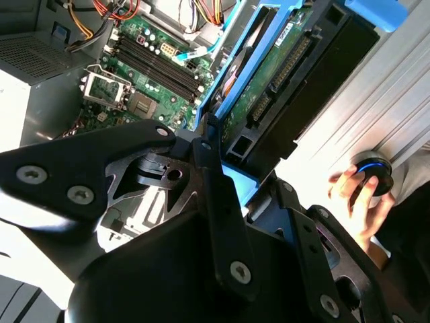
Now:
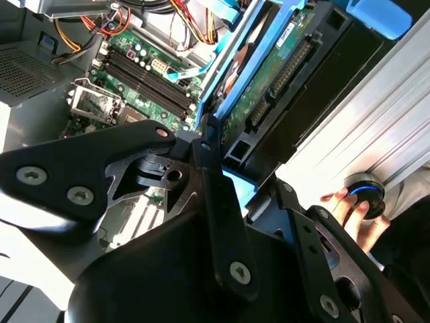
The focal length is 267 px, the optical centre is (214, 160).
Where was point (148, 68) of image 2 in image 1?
[157, 52]
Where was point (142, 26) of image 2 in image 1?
[151, 12]
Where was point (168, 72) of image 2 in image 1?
[177, 54]
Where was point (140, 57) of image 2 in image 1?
[149, 42]
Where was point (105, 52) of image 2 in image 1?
[116, 38]
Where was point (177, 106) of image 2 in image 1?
[185, 89]
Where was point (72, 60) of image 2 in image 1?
[84, 48]
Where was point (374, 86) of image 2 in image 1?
[377, 62]
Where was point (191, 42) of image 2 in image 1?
[198, 24]
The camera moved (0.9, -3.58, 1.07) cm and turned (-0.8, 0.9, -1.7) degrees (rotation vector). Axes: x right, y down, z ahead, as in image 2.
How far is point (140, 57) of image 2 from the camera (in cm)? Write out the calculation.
Match in image 1: (149, 42)
Lens distortion: small
Without the rotation = (149, 42) rotated by (0.8, -0.9, 1.7) degrees = (148, 35)
Disparity in y = 35 − 57 = -22 px
Pixels from centre = 35 − 160 = -125 px
Depth = (focal length × move down − pixels from centre × move ahead) ÷ disparity = (267 × (-3.58) − (-125) × 1.07) ÷ (-22) = (-955.86 − (-133.75)) ÷ (-22) = -822.11 ÷ (-22) = 37.4 cm
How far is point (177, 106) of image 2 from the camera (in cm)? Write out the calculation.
Match in image 1: (185, 89)
Lens distortion: small
Without the rotation = (185, 89) rotated by (0.8, -0.9, 1.7) degrees = (183, 84)
Disparity in y = 84 − 106 = -22 px
Pixels from centre = 84 − 160 = -76 px
Depth = (focal length × move down − pixels from centre × move ahead) ÷ disparity = (267 × (-3.58) − (-76) × 1.07) ÷ (-22) = (-955.86 − (-81.32)) ÷ (-22) = -874.54 ÷ (-22) = 39.8 cm
